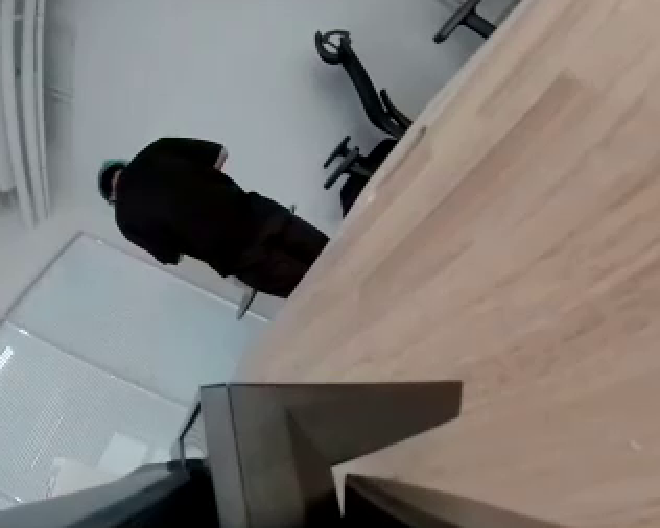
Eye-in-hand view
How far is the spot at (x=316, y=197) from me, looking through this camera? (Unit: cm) roughly 224.9 centimetres
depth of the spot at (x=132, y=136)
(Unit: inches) roughly 81.6 inches
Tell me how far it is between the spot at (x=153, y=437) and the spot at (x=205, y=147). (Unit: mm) roughly 1910 millimetres
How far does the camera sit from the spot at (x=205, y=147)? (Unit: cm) roughly 127.9 centimetres
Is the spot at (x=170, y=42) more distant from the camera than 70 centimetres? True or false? true
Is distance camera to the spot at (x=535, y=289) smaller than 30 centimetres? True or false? true
